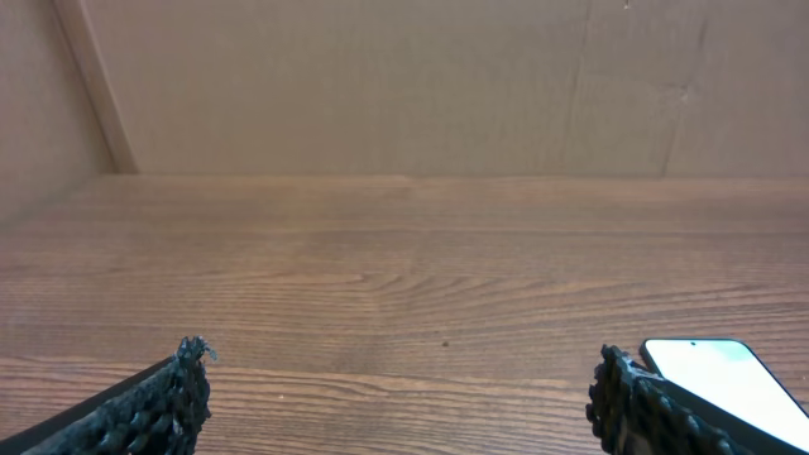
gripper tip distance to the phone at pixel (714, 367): 30.5 cm
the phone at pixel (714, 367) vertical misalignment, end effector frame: down 14.6 cm
